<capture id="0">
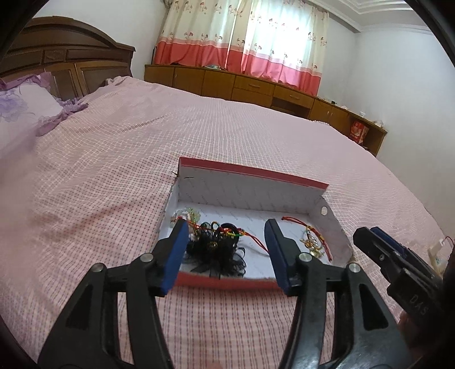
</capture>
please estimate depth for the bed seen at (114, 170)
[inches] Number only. 12.0
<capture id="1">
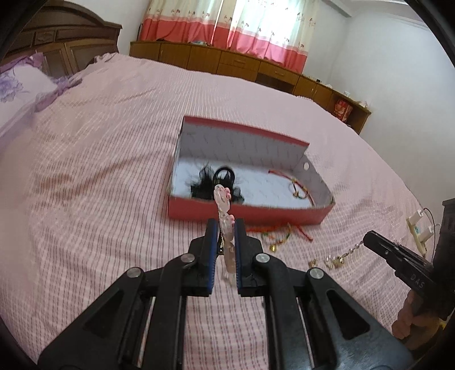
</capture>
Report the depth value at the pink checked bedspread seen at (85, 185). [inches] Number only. 8.2
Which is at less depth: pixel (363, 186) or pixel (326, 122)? pixel (363, 186)
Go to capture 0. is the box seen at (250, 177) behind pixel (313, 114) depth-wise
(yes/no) No
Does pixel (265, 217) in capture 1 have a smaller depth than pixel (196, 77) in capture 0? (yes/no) Yes
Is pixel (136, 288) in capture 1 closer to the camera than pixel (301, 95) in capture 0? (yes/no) Yes
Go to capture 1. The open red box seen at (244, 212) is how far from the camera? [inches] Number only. 8.8
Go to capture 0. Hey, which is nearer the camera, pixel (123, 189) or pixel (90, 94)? pixel (123, 189)
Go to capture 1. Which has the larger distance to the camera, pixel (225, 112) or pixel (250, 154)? pixel (225, 112)
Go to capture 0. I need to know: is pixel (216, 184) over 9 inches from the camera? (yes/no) Yes
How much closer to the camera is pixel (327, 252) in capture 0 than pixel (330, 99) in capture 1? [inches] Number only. 64.0
